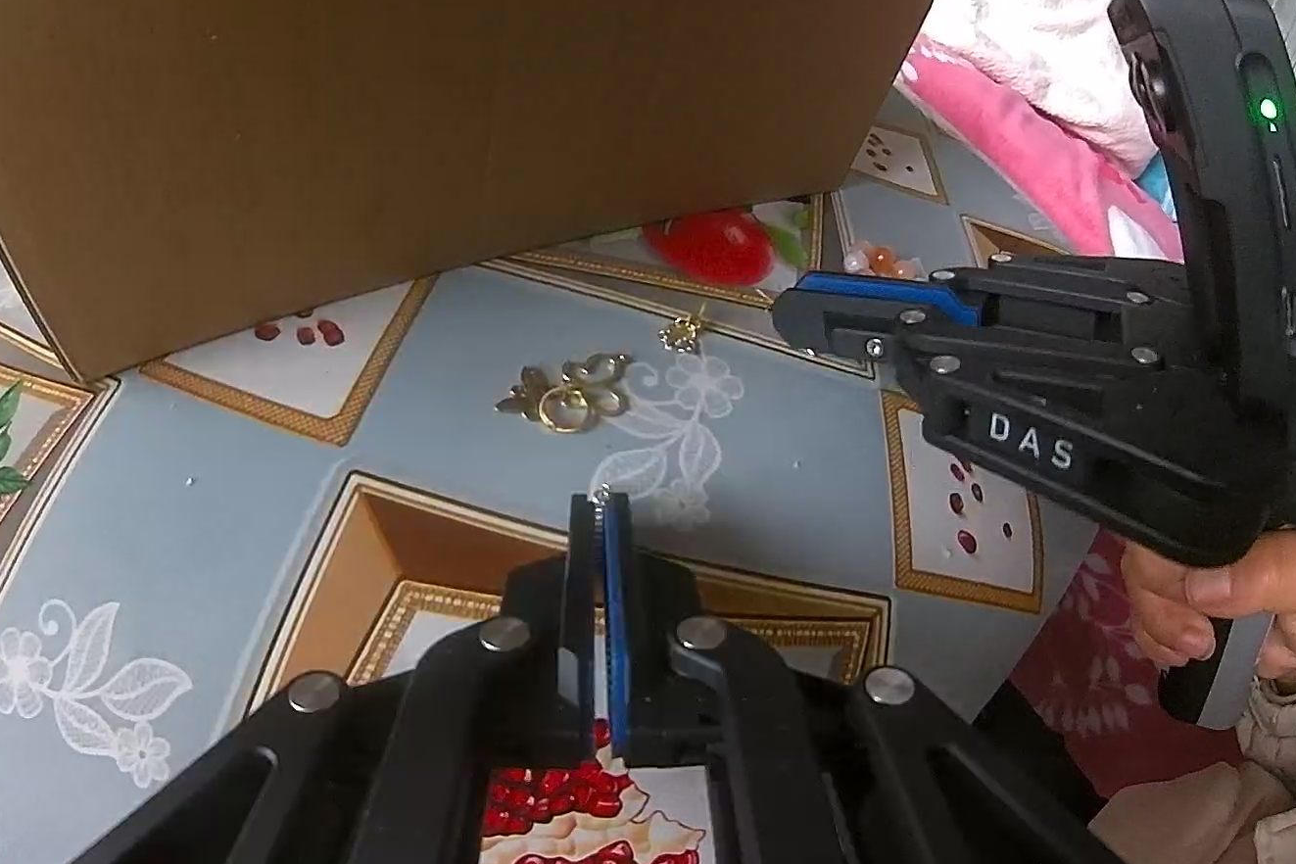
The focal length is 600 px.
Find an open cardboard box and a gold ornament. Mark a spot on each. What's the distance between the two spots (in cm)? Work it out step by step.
Open cardboard box: at (410, 87), depth ≈ 11.5 cm
Gold ornament: at (571, 393), depth ≈ 15.1 cm
Difference across the image ≈ 7.4 cm
Depth difference = 15.1 - 11.5 = 3.6 cm
Straight-line distance = √(difference across the image² + depth difference²) = √(7.4² + 3.6²) = 8.2 cm
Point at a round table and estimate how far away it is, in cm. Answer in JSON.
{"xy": [126, 486], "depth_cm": 11.0}
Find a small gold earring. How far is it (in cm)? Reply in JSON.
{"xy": [680, 331], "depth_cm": 17.2}
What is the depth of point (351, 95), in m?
0.109
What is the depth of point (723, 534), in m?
0.135
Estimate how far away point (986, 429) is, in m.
0.099
